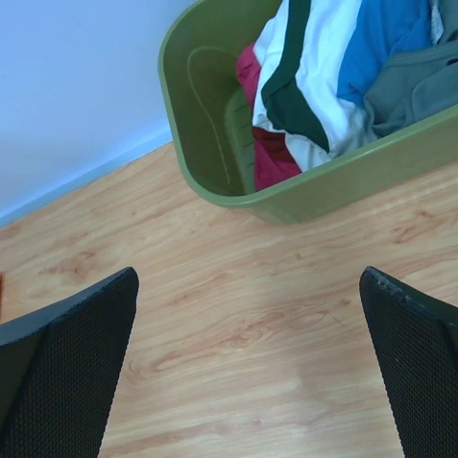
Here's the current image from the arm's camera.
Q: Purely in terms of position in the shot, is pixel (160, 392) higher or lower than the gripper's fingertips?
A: In the shot, pixel (160, 392) appears lower than the gripper's fingertips.
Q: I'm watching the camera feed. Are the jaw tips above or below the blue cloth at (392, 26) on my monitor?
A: The jaw tips appear below the blue cloth at (392, 26) in the photo.
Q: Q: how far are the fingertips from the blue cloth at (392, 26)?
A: From the end effector fingertips to the blue cloth at (392, 26) it is 34.3 cm.
